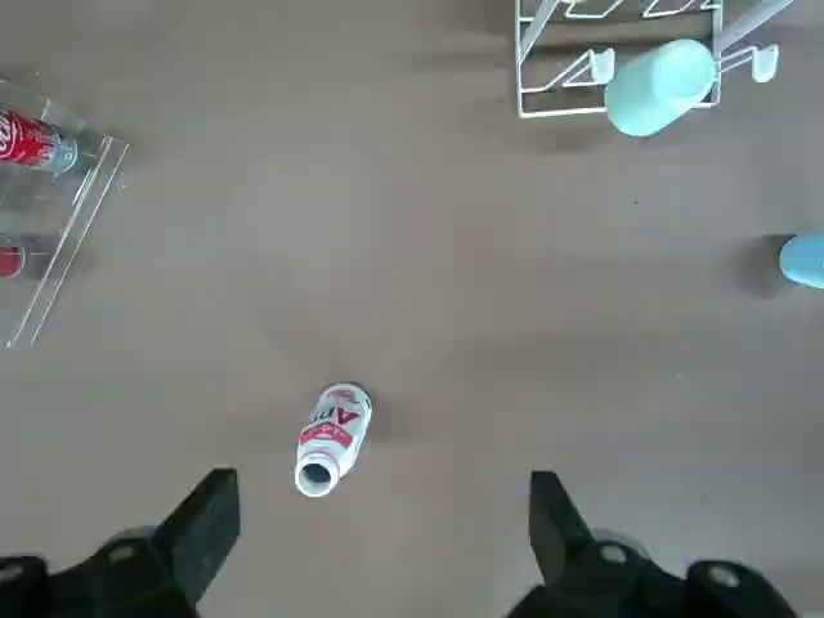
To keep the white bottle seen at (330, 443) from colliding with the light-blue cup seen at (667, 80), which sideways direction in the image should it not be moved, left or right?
Right.
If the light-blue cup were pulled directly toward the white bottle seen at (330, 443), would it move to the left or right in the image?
Left.
